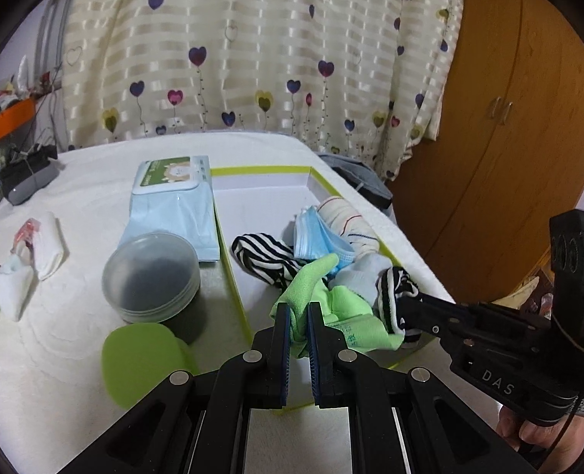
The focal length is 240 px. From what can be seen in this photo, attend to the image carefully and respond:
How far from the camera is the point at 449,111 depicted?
0.697m

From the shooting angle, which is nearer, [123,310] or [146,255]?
[123,310]

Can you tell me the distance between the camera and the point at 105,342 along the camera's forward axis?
0.284 ft

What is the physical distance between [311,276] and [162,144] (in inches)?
17.65

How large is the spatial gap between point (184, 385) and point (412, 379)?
0.073 m

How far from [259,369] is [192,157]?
252 mm

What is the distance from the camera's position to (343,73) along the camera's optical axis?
0.668m

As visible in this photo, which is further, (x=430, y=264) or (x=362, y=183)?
(x=430, y=264)

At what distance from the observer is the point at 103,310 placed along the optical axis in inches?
5.90

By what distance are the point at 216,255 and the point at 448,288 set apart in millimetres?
1015

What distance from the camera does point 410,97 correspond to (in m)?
0.713

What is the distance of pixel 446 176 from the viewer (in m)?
0.785

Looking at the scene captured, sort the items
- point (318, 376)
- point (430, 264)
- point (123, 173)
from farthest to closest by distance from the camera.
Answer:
point (430, 264) > point (123, 173) > point (318, 376)

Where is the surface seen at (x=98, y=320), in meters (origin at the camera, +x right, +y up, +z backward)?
(-0.165, -0.068, -0.142)

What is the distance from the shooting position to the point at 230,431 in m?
0.043

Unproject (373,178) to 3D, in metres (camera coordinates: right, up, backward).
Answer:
(0.275, 0.198, -0.750)

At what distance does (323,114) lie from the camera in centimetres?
79.7
